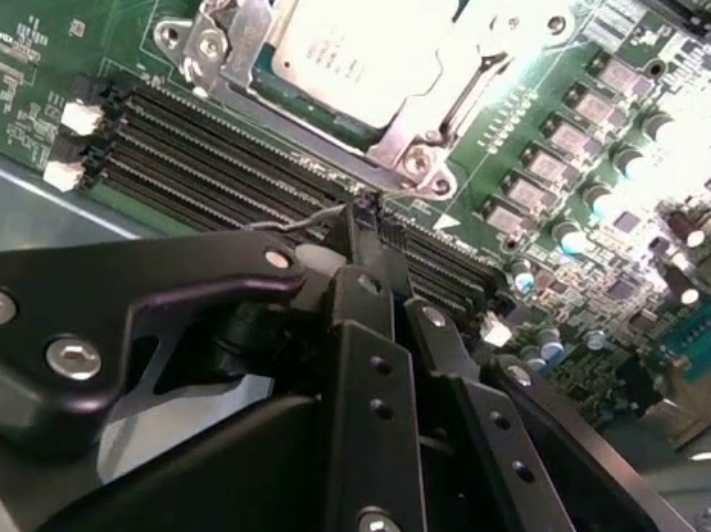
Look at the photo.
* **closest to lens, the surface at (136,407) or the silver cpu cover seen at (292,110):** surface at (136,407)
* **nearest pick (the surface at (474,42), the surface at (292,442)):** surface at (292,442)
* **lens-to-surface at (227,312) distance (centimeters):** 10.4
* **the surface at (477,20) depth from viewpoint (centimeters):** 16.4
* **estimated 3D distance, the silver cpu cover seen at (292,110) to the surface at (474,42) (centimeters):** 5.6
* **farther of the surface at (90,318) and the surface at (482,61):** surface at (482,61)
